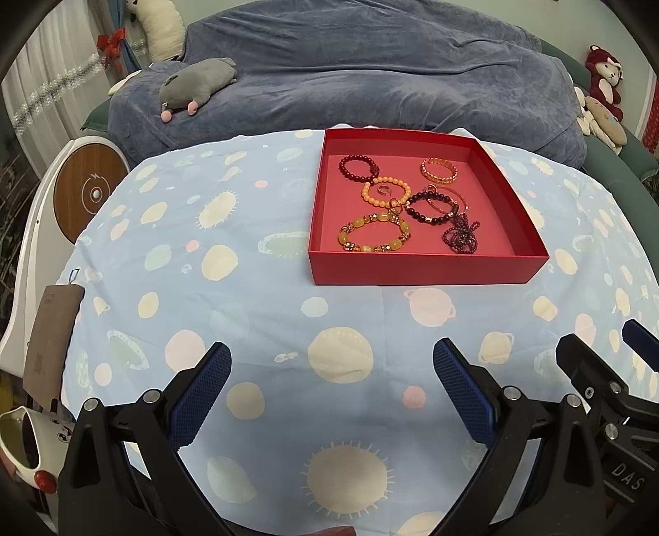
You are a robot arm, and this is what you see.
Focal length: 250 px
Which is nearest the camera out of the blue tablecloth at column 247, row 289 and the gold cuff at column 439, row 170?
blue tablecloth
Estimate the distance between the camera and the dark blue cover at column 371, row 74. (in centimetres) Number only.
81.1
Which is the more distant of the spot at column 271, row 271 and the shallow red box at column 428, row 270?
spot at column 271, row 271
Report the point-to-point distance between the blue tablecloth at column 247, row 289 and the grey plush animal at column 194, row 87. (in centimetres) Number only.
99.9
